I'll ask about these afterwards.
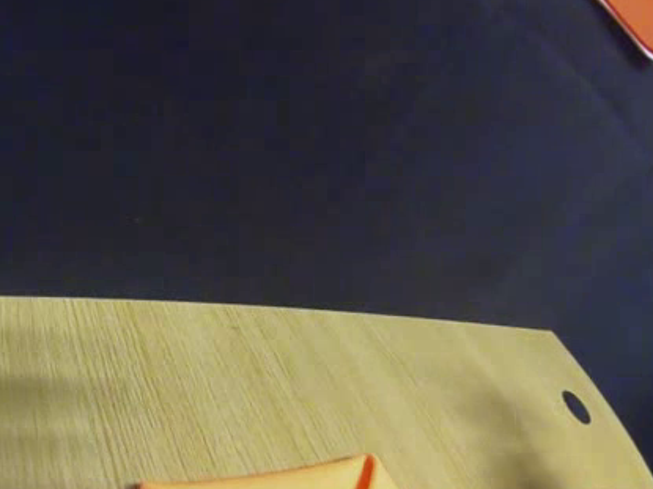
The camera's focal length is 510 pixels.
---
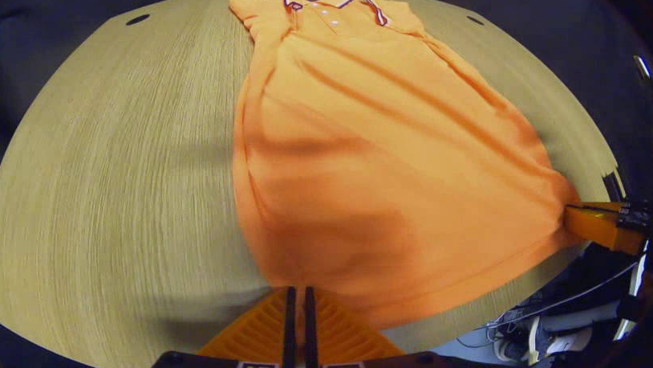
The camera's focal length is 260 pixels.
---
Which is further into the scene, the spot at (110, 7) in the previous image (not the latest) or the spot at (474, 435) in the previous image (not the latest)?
the spot at (474, 435) in the previous image (not the latest)
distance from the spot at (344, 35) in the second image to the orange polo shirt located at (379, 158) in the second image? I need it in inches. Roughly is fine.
9 inches
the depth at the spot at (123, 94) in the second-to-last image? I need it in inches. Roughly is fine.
9 inches
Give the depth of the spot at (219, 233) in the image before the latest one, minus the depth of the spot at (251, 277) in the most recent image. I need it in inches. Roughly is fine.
7 inches
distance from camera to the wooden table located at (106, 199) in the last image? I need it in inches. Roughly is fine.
6 inches
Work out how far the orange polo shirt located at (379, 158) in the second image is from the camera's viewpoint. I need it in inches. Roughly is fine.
7 inches
